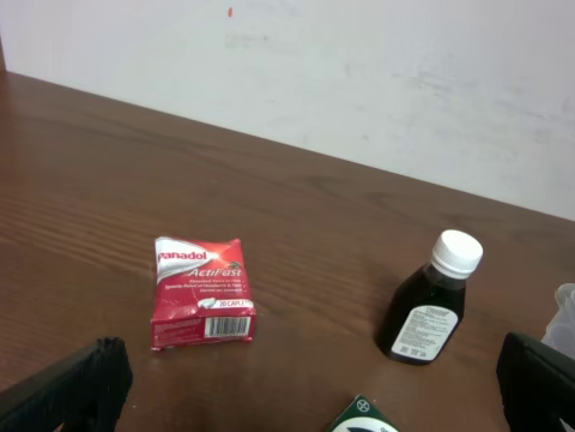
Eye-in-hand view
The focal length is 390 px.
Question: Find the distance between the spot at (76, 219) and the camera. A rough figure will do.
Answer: 15 inches.

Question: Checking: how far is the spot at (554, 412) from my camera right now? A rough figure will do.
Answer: 3 inches.

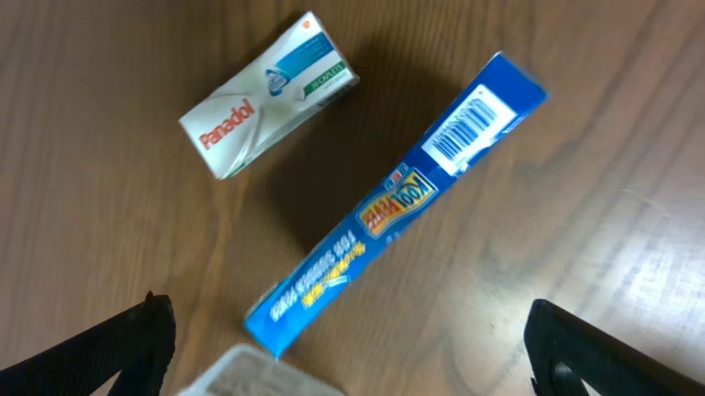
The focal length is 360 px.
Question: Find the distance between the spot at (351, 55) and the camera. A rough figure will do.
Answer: 10 inches.

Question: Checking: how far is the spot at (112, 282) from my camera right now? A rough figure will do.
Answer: 13 inches.

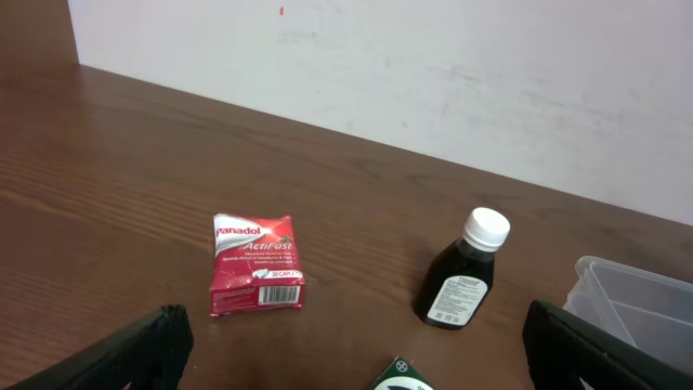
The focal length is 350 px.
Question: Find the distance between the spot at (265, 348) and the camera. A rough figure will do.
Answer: 10 inches.

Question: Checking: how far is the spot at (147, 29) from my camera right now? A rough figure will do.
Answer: 23 inches.

